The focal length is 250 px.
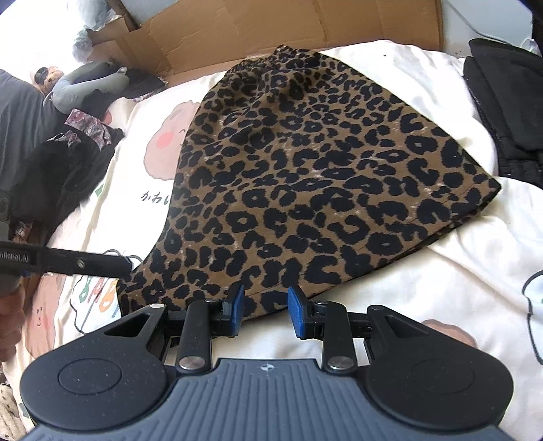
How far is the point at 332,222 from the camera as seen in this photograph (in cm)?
19.3

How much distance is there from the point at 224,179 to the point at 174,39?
587 mm

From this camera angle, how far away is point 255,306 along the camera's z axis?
186mm

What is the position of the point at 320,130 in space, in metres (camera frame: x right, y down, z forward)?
(0.055, -0.108, 0.253)

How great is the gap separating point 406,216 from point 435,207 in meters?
0.027

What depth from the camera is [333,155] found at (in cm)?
23.1

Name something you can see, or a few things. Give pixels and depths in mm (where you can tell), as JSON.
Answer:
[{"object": "white printed bedsheet", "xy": [459, 271], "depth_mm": 151}, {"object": "cardboard", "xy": [305, 23], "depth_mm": 369}, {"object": "leopard-print garment", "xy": [305, 176], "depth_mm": 228}, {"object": "folded black garment", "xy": [502, 112]}]

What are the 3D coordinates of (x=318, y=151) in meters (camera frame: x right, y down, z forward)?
(0.048, -0.080, 0.239)

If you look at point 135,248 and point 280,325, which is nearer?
point 280,325

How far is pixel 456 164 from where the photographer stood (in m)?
0.167

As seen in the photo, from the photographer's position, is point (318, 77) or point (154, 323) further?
point (318, 77)

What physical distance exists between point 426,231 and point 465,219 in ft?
0.132

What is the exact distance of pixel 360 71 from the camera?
0.301 meters

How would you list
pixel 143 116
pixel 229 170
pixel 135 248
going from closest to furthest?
pixel 229 170 → pixel 135 248 → pixel 143 116

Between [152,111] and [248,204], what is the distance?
16.78 inches

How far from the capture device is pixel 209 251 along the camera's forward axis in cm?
22.1

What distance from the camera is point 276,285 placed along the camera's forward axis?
188 millimetres

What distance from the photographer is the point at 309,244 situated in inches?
7.68
